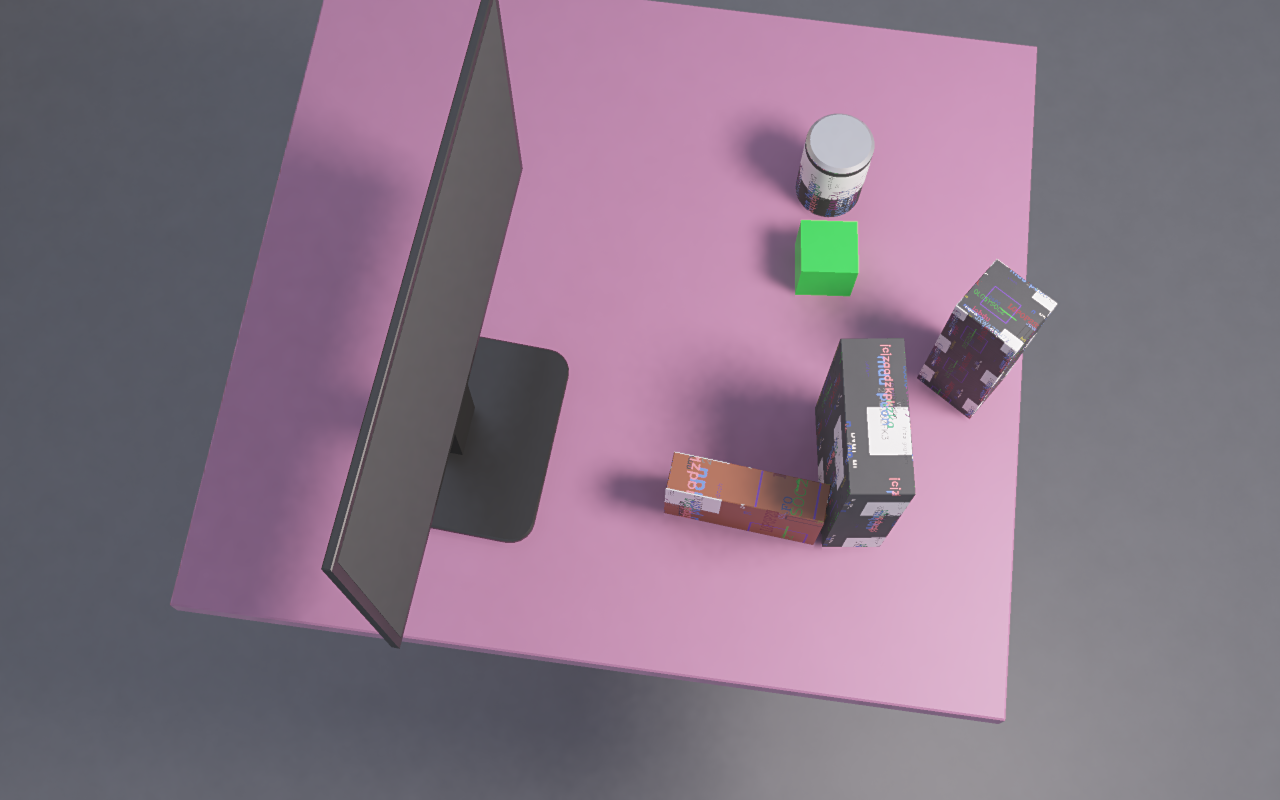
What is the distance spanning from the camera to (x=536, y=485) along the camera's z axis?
1.486 meters

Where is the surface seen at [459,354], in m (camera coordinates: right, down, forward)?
(-0.170, -0.043, 1.323)

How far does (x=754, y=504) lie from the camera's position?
1396 mm

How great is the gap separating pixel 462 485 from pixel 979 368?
1.795ft

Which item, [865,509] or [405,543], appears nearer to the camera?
[405,543]

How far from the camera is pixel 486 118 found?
1.245 metres

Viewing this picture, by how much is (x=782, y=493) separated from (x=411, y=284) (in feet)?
1.584

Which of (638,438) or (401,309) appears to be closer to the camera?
(401,309)

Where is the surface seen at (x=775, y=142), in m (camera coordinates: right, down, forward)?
(0.158, -0.300, 1.640)

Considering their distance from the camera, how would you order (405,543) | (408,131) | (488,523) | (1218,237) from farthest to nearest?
(1218,237)
(408,131)
(488,523)
(405,543)

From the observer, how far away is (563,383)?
152.6cm

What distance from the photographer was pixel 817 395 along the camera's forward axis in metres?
1.533

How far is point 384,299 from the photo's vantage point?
1.569 metres

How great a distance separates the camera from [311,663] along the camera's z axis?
7.306 ft

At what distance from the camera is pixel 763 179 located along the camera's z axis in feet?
5.327

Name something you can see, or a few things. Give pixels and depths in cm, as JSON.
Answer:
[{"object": "box", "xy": [746, 498], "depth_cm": 139.8}]

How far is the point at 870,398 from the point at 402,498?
44.4cm

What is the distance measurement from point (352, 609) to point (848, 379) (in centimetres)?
55.9
